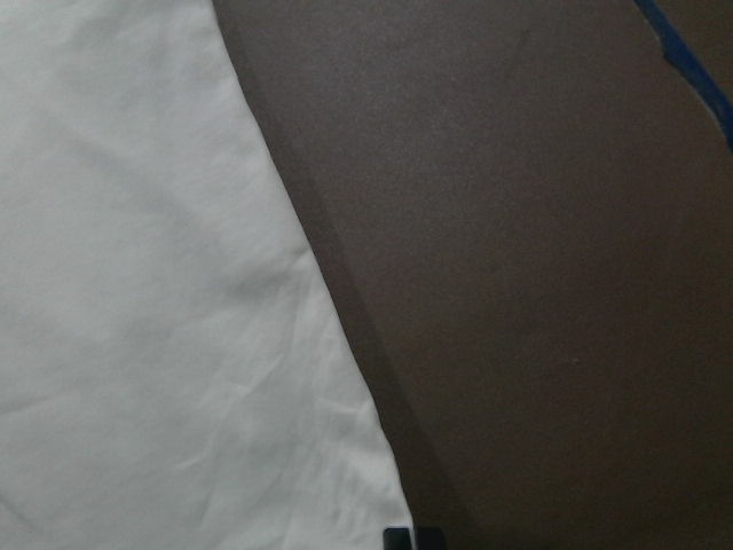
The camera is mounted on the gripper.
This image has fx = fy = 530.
Question: Who's closer to the camera, the point at (x=89, y=163) or the point at (x=574, y=529)? Return JSON.
Answer: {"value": "point at (x=574, y=529)"}

Question: Depth estimate for the point at (x=542, y=125), please. (in centimeters) Return JSON.
Answer: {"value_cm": 19.6}

Question: Please report the distance between the lens and the point at (x=661, y=89). (in centimeters) Return JSON.
Answer: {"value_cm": 19.4}

Question: Need depth of the point at (x=257, y=473) from the camera. (in centimeters) Return JSON.
Answer: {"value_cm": 17.1}

Question: Is the separation between the point at (x=564, y=210) and the camera under 10cm? Return JSON.
Answer: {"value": false}

Question: Distance of the point at (x=464, y=316) from the lens (centimeters)? Return JSON.
Answer: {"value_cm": 17.9}

